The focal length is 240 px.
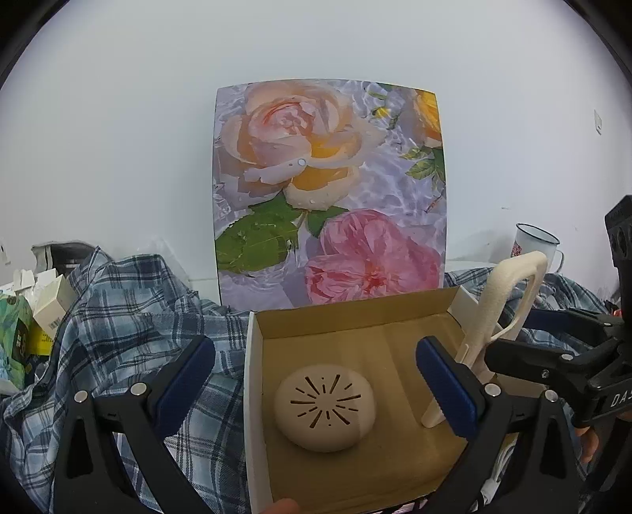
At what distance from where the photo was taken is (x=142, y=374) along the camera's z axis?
0.586 ft

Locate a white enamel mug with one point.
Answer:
(537, 245)

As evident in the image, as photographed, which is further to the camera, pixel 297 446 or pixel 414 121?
pixel 414 121

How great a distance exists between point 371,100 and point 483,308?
0.916ft

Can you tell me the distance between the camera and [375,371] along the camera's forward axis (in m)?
0.208

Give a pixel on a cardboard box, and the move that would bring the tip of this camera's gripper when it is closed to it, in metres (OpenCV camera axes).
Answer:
(336, 316), offset (0.021, 0.016, 0.112)

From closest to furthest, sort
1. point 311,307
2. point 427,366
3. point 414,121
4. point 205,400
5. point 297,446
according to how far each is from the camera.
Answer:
point 427,366, point 297,446, point 205,400, point 311,307, point 414,121

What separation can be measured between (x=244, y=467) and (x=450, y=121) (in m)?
0.517

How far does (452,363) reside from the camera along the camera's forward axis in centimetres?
8.0

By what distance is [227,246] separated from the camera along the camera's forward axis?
0.914 feet

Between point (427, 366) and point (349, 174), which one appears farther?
point (349, 174)

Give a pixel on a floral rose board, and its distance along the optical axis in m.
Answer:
[328, 197], 0.274 m

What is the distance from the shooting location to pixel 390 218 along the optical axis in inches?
11.10

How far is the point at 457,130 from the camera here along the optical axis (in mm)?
318

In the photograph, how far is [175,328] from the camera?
0.656ft

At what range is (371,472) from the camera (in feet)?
0.411

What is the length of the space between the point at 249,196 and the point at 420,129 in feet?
0.780

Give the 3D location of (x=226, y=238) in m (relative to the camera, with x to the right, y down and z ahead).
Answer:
(-0.107, -0.034, 0.277)

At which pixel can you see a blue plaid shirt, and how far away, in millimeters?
(118,316), 197 millimeters

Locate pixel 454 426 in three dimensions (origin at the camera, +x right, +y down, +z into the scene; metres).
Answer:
(0.049, 0.057, 0.063)

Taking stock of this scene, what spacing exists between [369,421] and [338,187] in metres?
0.241
